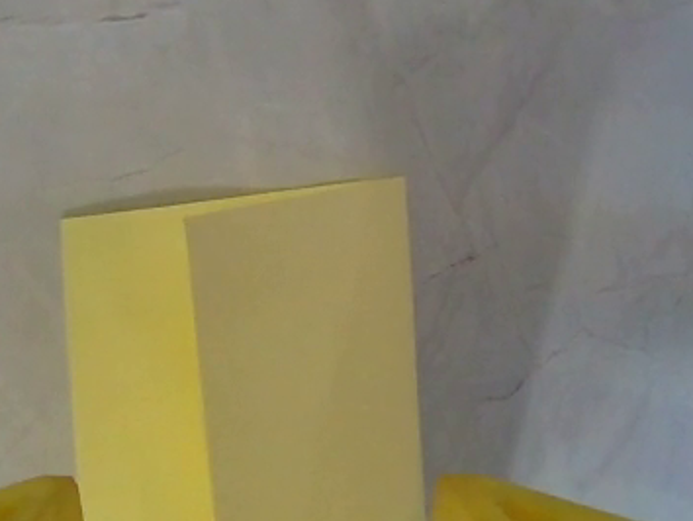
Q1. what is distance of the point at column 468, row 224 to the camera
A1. 0.219 m

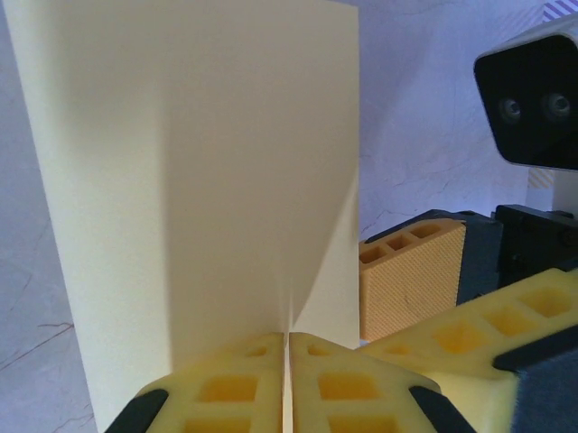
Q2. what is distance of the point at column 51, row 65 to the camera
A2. 0.076 m

